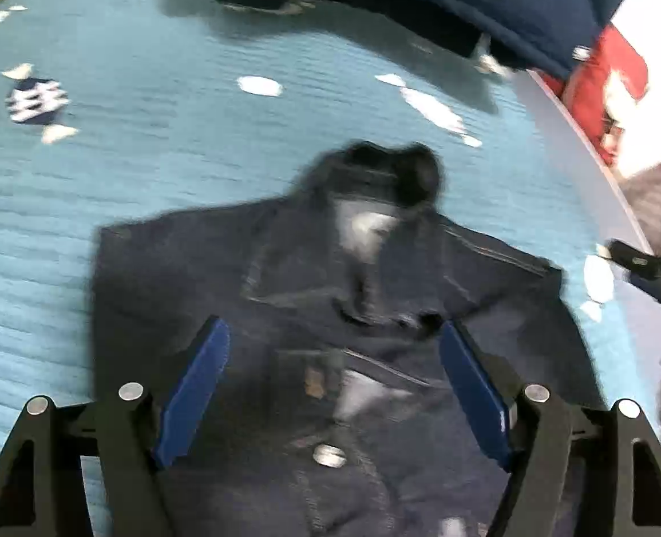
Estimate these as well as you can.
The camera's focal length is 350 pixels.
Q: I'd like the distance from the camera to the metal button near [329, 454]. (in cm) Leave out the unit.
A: 22.5
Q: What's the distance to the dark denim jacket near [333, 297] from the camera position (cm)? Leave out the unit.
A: 27.5
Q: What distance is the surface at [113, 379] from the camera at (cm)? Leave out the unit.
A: 18.7
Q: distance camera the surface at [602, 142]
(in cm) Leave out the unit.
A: 82.3
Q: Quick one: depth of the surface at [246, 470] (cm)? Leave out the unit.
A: 19.4
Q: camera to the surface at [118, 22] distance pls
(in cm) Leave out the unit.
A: 35.8
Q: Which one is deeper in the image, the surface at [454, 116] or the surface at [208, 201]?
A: surface at [454, 116]
